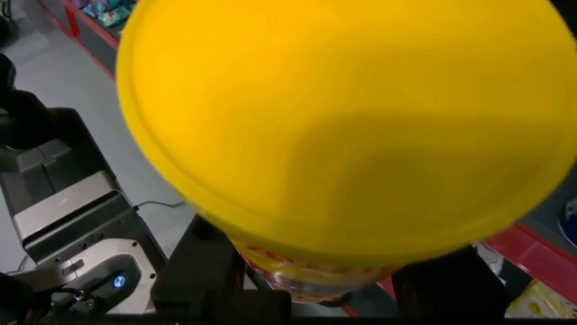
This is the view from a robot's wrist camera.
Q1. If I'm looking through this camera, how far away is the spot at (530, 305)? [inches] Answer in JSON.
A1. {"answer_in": 23.3}

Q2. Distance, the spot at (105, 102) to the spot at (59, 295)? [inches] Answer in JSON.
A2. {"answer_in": 60.5}

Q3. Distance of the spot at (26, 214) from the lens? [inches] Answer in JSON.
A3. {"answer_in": 17.0}

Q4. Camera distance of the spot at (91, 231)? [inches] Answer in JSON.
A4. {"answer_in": 17.4}

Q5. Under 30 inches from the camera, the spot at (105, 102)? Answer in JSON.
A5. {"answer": false}

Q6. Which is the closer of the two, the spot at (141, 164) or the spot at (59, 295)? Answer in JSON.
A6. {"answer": "spot at (59, 295)"}

